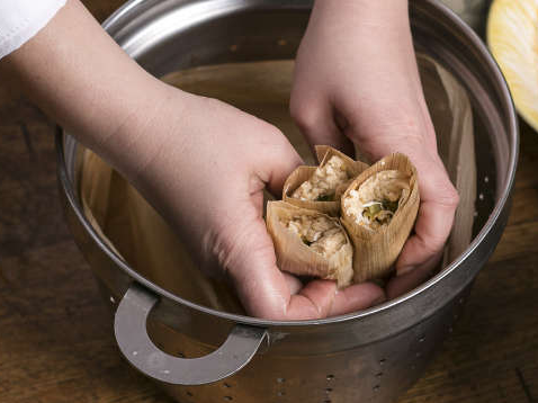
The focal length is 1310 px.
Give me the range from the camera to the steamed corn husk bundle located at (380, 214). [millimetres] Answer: The depth is 751 millimetres.
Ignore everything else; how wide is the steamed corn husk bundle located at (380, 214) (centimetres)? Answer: 4.2 centimetres or so.
